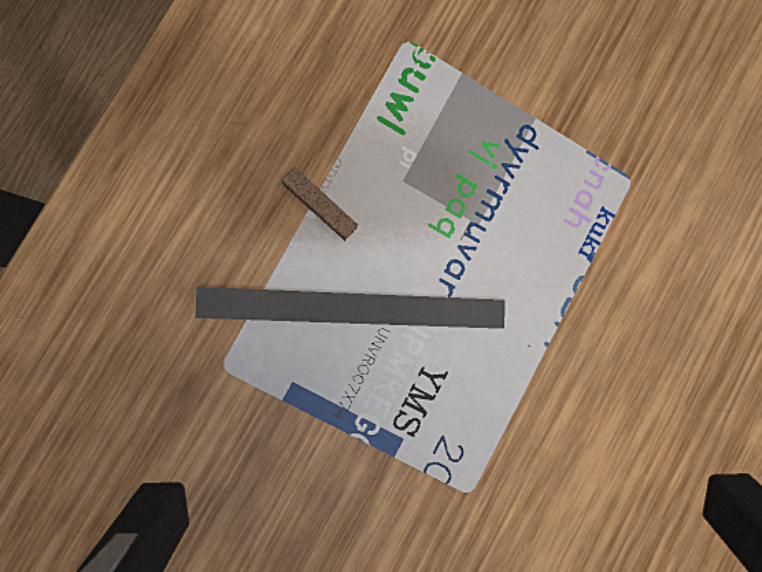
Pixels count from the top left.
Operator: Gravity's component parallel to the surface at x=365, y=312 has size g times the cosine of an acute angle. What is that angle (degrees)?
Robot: 90 deg
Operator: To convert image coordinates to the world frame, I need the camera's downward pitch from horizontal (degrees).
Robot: 85 deg
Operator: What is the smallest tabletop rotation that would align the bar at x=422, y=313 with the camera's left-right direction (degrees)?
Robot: 2 deg
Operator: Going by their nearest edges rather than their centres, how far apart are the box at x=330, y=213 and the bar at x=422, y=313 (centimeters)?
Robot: 3.9 cm
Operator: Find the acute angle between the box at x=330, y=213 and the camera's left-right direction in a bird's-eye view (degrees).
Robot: 42 deg
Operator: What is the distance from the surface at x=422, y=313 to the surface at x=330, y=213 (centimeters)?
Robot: 10.1 cm
